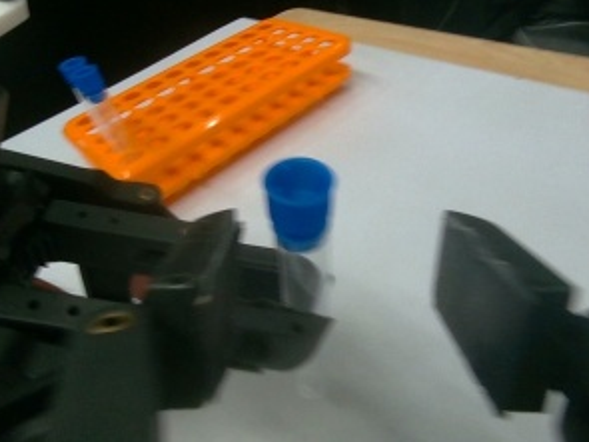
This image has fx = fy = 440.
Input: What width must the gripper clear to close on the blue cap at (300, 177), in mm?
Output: About 14 mm
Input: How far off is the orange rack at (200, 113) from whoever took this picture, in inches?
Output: About 13.7 in
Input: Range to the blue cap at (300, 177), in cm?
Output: About 10.3 cm
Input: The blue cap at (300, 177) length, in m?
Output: About 0.022 m
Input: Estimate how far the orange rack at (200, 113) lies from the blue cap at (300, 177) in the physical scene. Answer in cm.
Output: About 26.8 cm
